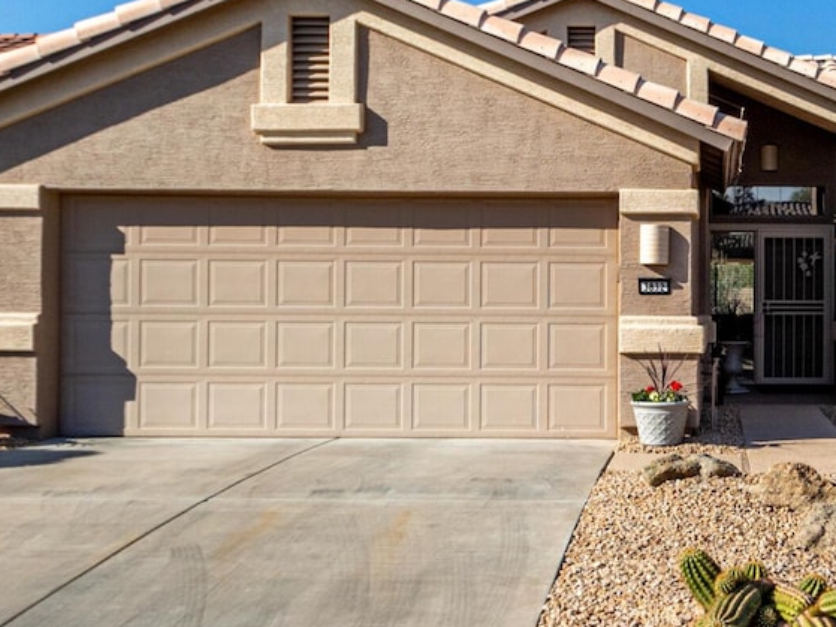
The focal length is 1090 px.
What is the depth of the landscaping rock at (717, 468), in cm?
840.6
